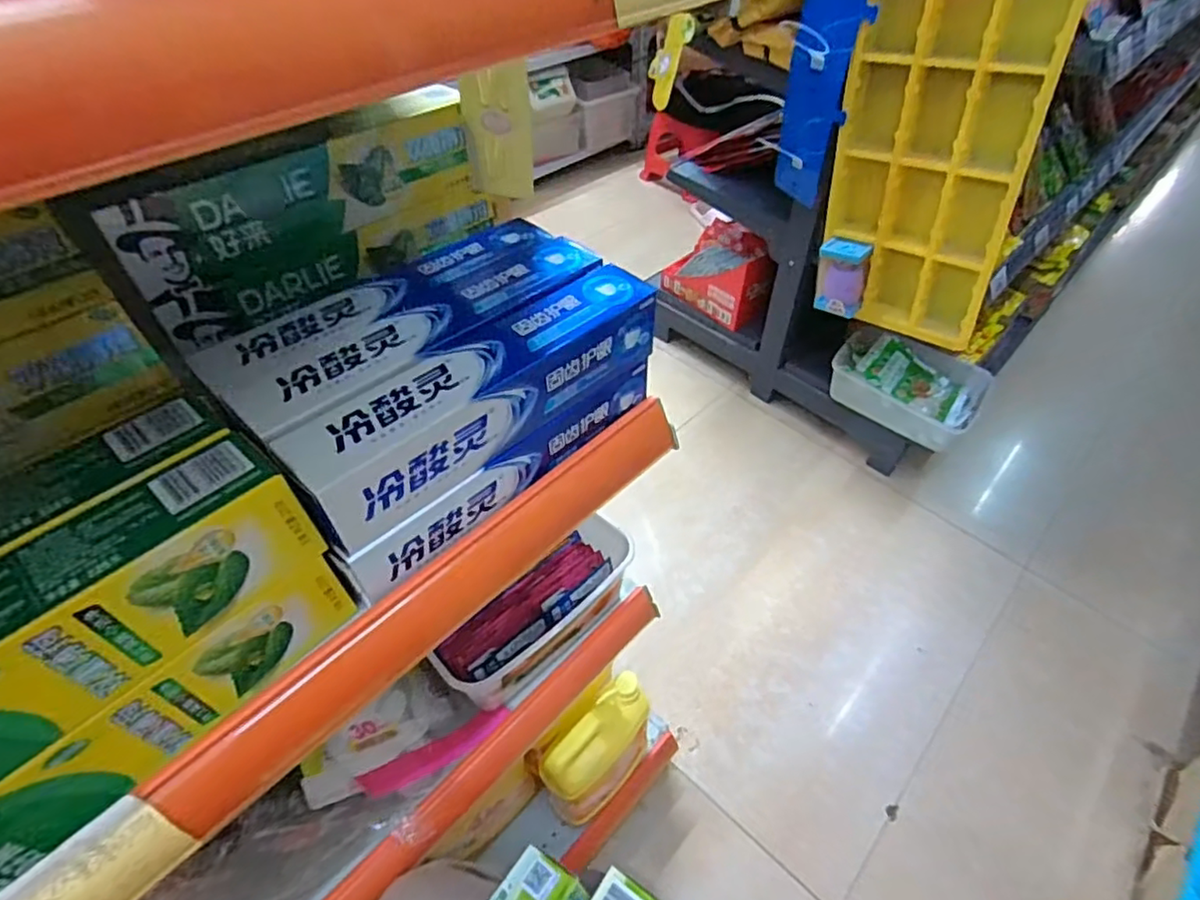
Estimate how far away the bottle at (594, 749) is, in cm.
81.9
